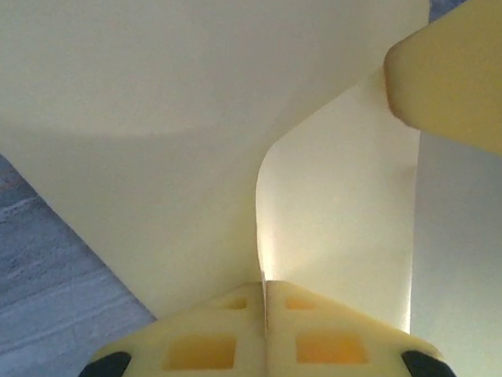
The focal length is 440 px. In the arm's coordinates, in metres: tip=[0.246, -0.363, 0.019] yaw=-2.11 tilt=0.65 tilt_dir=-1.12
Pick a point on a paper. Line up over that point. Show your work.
Paper: at (132, 32)
Spot straight below the gripper: (259, 304)
Gap right in the image ~ -0.028 m
Gap up in the image ~ 0.057 m
Image right, in the arm's axes = (cos(yaw), sin(yaw)) = (cos(-2.11), sin(-2.11)) = (-0.513, -0.858)
Image up, in the arm's axes = (-sin(yaw), cos(yaw)) = (0.858, -0.513)
Move = gap right * image right + gap up * image up = -0.028 * (-0.513, -0.858) + 0.057 * (0.858, -0.513) = (0.063, -0.005) m
Target = tip + move = (0.246, -0.363) + (0.063, -0.005) = (0.309, -0.368) m
Length of the move = sqrt(0.063**2 + (-0.005)**2) = 0.063 m
Lined up before the move (within 0.02 m)? 0.063 >= 0.02, so no
